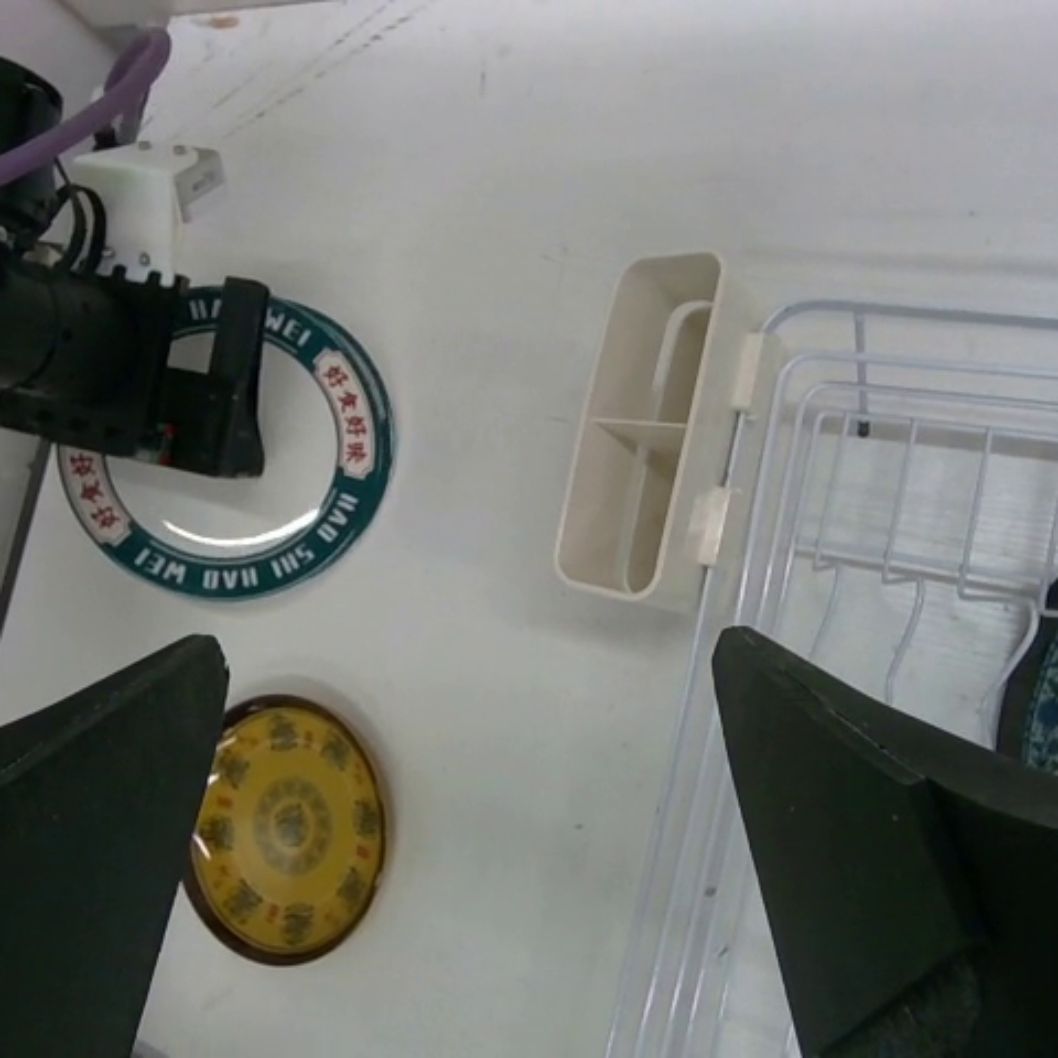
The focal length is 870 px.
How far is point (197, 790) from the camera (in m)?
0.136
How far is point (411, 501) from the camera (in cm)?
51.1
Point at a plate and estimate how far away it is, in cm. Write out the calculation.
Pixel: (289, 827)
Endpoints: (258, 960), (325, 711)
Apparent size = sqrt((325 - 258)^2 + (960 - 711)^2) = 258 px
True size ≈ 14.5 cm
Distance = focal length * true size / apparent size = 870 * 14.5 / 258 = 48.9 cm
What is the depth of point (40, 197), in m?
0.338
